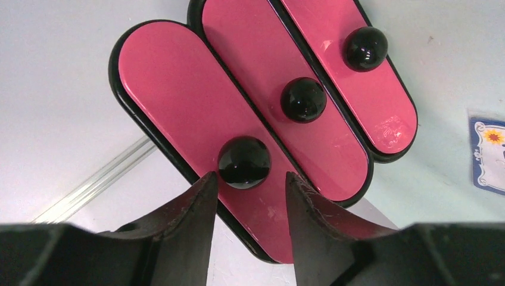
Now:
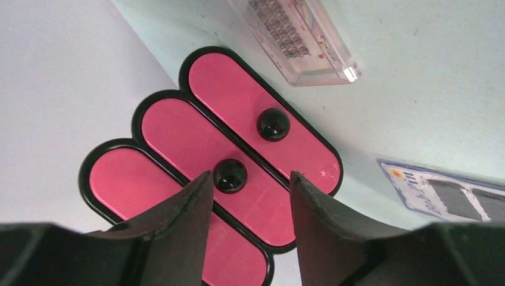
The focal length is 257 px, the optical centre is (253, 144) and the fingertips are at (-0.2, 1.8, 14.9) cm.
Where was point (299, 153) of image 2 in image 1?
[382, 92]
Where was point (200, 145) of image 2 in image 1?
[269, 52]
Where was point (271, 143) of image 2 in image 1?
[355, 73]
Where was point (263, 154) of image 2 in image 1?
[341, 85]
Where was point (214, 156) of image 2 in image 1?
[284, 72]
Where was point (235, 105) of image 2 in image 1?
[321, 15]
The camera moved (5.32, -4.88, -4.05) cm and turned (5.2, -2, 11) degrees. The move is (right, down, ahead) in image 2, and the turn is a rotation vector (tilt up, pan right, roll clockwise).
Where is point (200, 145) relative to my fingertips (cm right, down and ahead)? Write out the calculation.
Match in image 1: (269, 52)
Lens distortion: small
Without the rotation = (269, 52) rotated by (-5.2, 2, -11) degrees = (262, 75)
Disparity in y = 75 - 145 = -70 px
Pixels from centre = 75 - 144 = -69 px
Depth = (focal length * move down - pixels from centre * move ahead) / disparity = (257 * (-4.88) - (-69) * (-4.05)) / (-70) = (-1254.16 - 279.45) / (-70) = -1533.61 / (-70) = 21.9 cm
Right of the camera = (x - centre x) * depth / focal length = (200 - 253) * 21.9 / 257 = -4.5 cm
Down from the camera = (y - centre y) * depth / focal length = (145 - 144) * 21.9 / 257 = 0.1 cm
From the fingertips = (right, down, depth) - fingertips = (-4.5, 0.1, 21.9) - (-0.2, 1.8, 14.9) = (-4.3, -1.7, 7.0) cm
Is that point where the fingertips would close? no
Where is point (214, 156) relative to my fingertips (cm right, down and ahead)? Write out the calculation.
Match in image 1: (284, 72)
Lens distortion: small
Without the rotation = (284, 72) rotated by (-5.2, 2, -11) degrees = (280, 91)
Disparity in x = 280 - 214 = 66 px
Pixels from centre = 280 - 253 = 27 px
Depth = (focal length * move right - pixels from centre * move ahead) / disparity = (257 * 5.32 - 27 * (-4.05)) / 66 = (1367.24 - (-109.35)) / 66 = 1476.59 / 66 = 22.4 cm
Right of the camera = (x - centre x) * depth / focal length = (214 - 253) * 22.4 / 257 = -3.4 cm
Down from the camera = (y - centre y) * depth / focal length = (156 - 144) * 22.4 / 257 = 1.0 cm
From the fingertips = (right, down, depth) - fingertips = (-3.4, 1.0, 22.4) - (-0.2, 1.8, 14.9) = (-3.2, -0.8, 7.5) cm
Is that point where the fingertips would close? no
